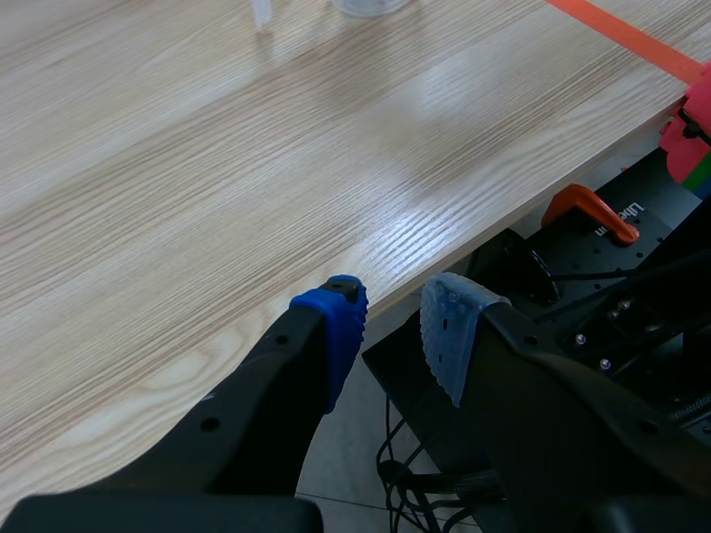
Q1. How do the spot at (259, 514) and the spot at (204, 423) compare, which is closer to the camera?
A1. the spot at (259, 514)

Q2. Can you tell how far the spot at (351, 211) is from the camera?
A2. 25.9 cm

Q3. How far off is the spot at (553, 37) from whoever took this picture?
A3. 30.5 cm

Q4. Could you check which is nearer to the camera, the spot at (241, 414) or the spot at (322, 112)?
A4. the spot at (241, 414)

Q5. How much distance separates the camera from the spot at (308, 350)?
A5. 10.5 cm

